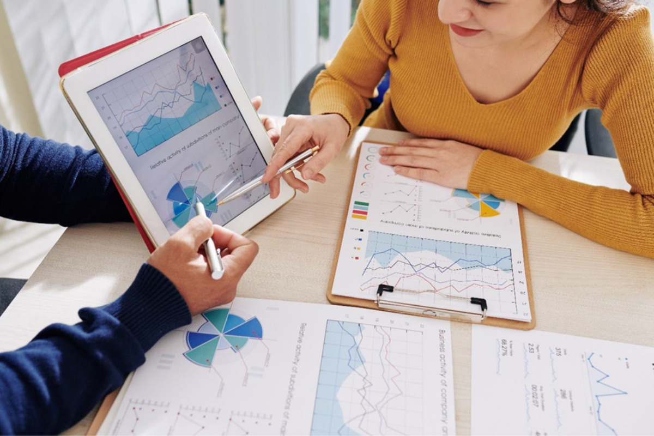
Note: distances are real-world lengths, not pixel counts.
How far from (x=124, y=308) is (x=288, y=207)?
323mm

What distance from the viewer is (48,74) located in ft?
4.72

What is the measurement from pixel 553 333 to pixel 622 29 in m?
0.50

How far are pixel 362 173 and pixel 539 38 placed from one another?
39 centimetres

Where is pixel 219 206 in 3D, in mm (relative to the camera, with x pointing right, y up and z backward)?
(-164, 18, -780)

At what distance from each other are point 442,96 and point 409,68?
0.08 meters

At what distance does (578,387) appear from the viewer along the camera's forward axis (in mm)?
634

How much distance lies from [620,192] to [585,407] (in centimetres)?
40

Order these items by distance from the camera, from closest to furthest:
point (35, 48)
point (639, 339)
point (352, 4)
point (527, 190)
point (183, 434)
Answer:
point (183, 434) < point (639, 339) < point (527, 190) < point (35, 48) < point (352, 4)

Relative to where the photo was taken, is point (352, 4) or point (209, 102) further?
point (352, 4)

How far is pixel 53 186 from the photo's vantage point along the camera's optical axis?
2.64ft

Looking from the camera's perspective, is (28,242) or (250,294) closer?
(250,294)

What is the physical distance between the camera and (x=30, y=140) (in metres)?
0.82

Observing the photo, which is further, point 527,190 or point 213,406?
point 527,190

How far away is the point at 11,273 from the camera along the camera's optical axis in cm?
157

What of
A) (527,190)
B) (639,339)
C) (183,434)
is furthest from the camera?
(527,190)

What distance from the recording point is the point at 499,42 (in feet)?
3.01

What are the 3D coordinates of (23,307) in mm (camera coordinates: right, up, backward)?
(-413, -122, -695)

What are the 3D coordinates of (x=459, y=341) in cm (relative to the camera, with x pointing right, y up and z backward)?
(18, -16, -68)

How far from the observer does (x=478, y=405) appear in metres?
0.61

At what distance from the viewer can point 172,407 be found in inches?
23.5

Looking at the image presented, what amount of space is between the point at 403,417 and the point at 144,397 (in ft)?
1.00

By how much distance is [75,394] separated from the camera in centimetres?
57
